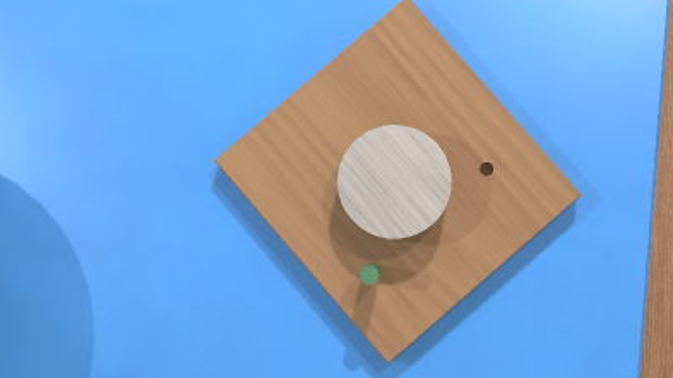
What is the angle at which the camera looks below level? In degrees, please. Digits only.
84
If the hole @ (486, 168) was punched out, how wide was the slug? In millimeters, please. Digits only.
6
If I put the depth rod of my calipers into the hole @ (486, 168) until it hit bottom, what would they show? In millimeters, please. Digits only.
9
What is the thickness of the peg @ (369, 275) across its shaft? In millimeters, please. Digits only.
7
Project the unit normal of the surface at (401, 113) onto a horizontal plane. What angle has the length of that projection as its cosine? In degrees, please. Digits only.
90
